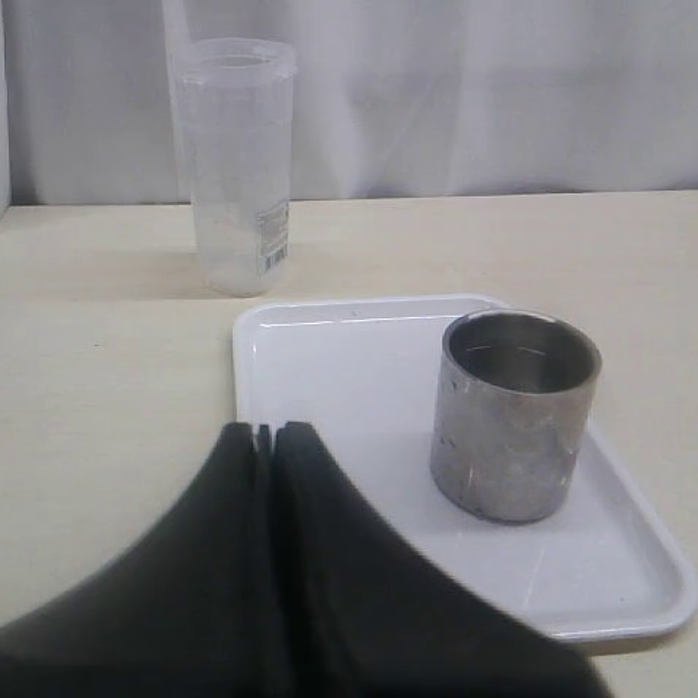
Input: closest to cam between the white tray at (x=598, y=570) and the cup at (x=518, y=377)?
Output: the white tray
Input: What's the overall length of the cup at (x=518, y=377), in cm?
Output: 10.2 cm
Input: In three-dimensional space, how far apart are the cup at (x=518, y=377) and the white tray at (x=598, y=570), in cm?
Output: 9.7 cm
